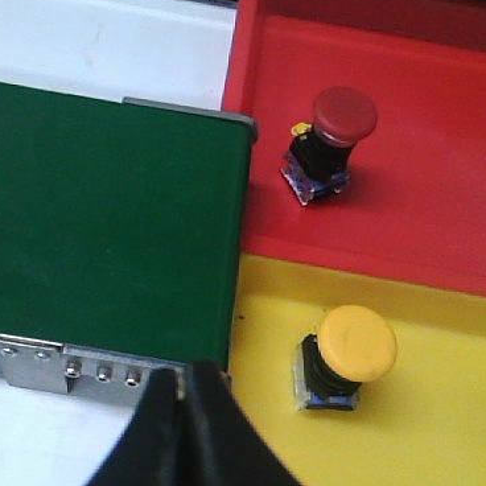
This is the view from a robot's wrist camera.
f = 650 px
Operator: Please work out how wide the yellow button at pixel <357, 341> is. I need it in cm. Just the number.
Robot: 3.7
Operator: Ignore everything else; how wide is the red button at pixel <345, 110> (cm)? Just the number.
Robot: 3.6
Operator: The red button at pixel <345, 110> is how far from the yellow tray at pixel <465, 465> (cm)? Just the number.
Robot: 20.6
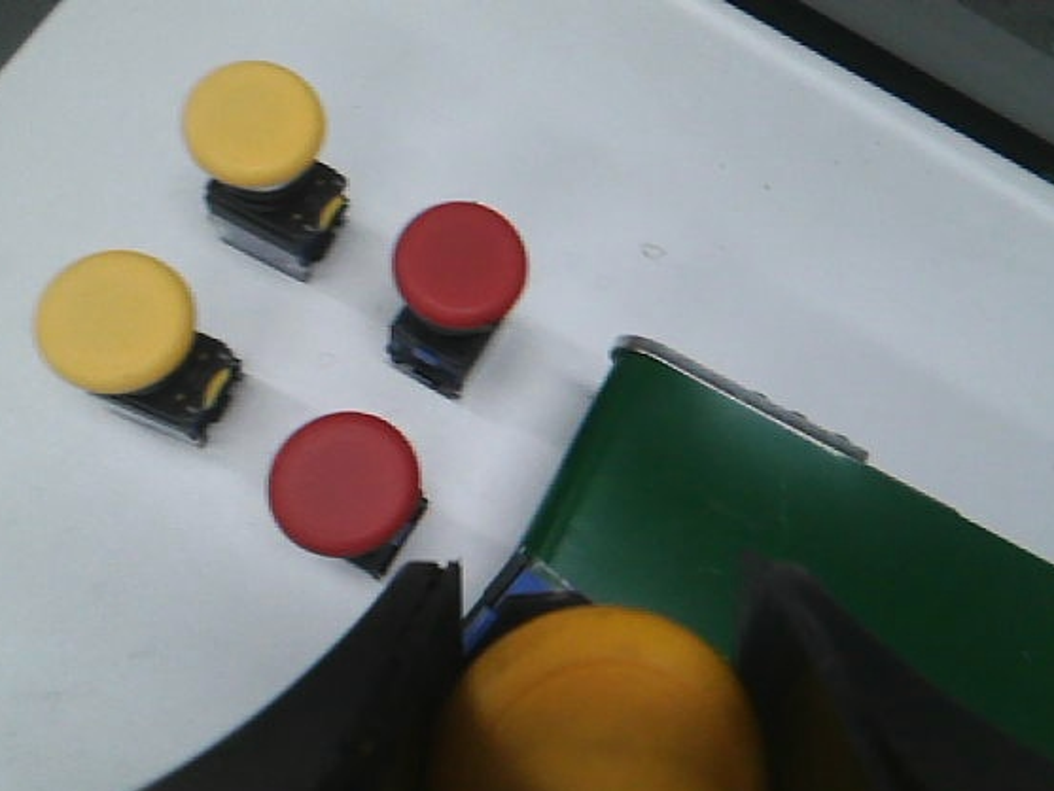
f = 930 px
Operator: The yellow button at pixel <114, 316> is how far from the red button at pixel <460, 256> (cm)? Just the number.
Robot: 9.0
